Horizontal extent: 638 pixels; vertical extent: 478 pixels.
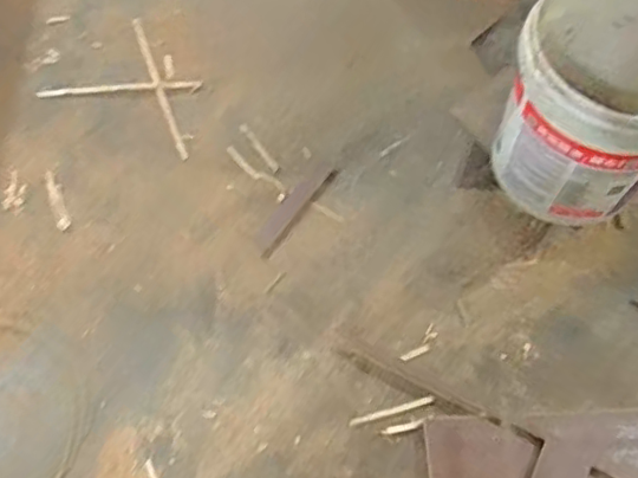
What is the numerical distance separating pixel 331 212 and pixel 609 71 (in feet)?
1.979

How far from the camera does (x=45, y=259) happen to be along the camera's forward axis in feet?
4.570

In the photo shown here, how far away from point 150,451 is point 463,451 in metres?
0.560

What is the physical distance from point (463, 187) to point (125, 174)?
751 millimetres

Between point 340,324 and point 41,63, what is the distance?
1.004 metres

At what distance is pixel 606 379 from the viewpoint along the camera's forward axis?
1.266m

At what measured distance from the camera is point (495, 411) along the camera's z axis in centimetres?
122.0

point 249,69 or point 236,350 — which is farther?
point 249,69

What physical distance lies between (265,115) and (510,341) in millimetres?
745

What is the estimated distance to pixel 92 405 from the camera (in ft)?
4.113

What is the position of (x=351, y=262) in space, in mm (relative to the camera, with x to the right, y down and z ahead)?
(68, 48, 1405)

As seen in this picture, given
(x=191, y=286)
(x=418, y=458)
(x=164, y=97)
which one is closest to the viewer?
(x=418, y=458)

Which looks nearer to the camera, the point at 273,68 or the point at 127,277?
the point at 127,277

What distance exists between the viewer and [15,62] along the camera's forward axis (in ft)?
5.543

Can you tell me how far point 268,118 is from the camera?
1.574m

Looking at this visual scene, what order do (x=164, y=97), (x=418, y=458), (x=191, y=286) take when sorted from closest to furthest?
(x=418, y=458), (x=191, y=286), (x=164, y=97)

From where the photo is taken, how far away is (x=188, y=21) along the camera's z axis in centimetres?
173.8

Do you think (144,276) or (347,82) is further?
(347,82)

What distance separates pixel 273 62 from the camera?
1690 millimetres

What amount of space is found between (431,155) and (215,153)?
19.46 inches

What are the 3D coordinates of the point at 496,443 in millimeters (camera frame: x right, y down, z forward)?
(309, 354, 1174)

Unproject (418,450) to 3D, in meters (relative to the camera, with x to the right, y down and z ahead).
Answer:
(0.177, 0.375, 1.199)

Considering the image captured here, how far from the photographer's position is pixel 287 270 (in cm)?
138.6
